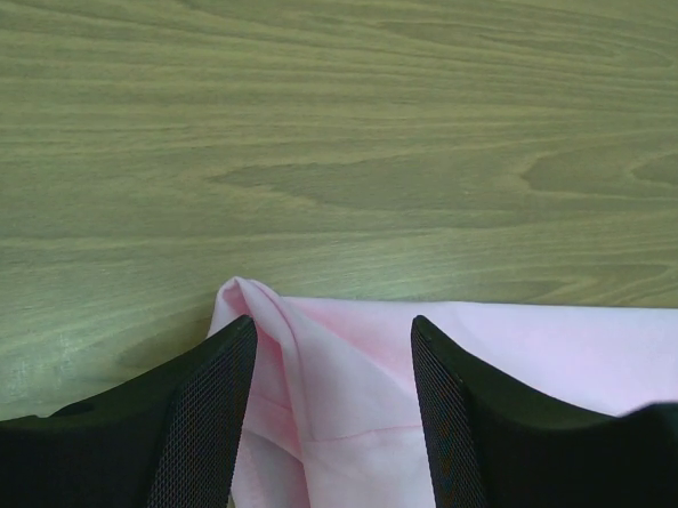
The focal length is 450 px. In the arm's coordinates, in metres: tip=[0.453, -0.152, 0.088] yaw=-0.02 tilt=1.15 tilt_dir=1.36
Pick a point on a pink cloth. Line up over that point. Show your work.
Pink cloth: at (332, 464)
Going straight down, the gripper lands at: (304, 334)
Error right in the image: about 0.011 m
Error up in the image: about -0.049 m
Image right, in the arm's axes = (cos(yaw), sin(yaw)) = (cos(-0.02), sin(-0.02)) = (1.000, -0.020)
Image up, in the arm's axes = (-sin(yaw), cos(yaw)) = (0.020, 1.000)
Move = error right * image right + error up * image up = 0.011 * (1.000, -0.020) + (-0.049) * (0.020, 1.000) = (0.010, -0.049) m
Goal = tip + move = (0.453, -0.152) + (0.010, -0.049) = (0.463, -0.201) m
Distance to move = sqrt(0.010^2 + (-0.049)^2) = 0.050 m
Lined up to begin with (within 0.02 m)? 0.050 >= 0.02, so no
